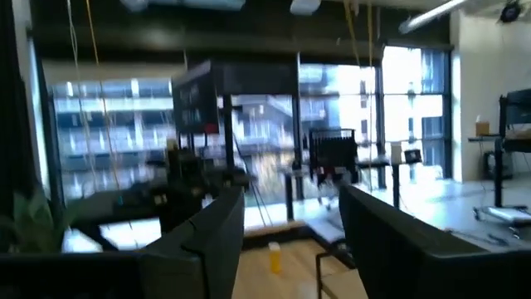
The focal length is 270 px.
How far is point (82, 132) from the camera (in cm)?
293.2
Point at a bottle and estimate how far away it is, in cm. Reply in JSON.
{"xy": [274, 245], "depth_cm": 65.5}
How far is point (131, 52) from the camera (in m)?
2.943
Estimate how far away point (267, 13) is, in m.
3.266
